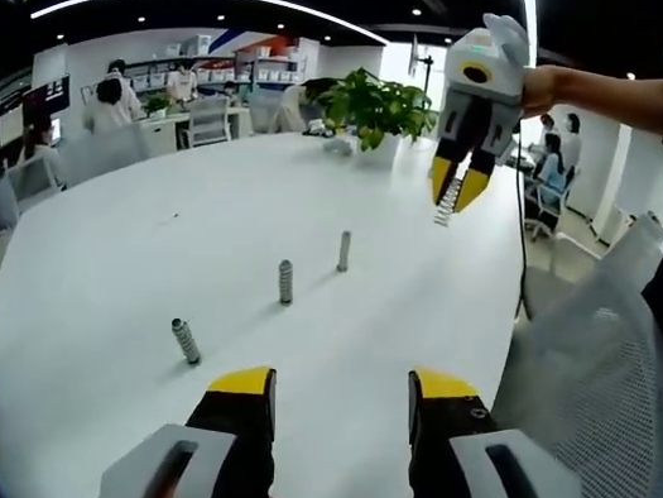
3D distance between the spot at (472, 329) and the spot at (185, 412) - 33.4 centimetres
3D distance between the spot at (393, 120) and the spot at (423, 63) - 165.4 centimetres
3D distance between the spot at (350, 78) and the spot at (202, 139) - 251.5 centimetres
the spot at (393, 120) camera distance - 74.3 centimetres
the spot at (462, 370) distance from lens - 24.2 centimetres
